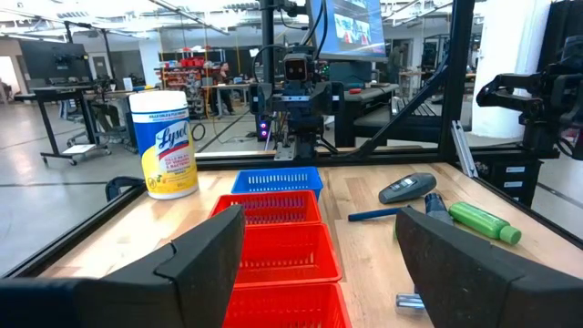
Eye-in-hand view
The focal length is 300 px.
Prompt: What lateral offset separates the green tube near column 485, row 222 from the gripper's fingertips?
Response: Right by 23.4 centimetres.

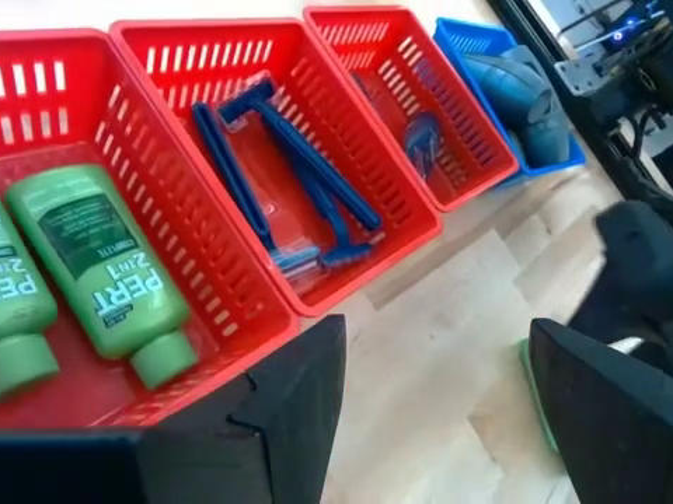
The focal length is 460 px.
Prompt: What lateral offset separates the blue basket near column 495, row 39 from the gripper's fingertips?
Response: Right by 8.0 centimetres.

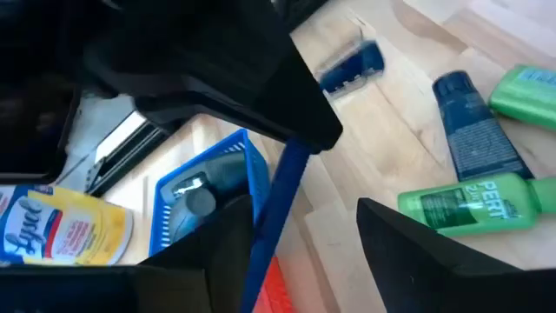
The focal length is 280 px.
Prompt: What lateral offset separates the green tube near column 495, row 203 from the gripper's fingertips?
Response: Right by 13.0 centimetres.

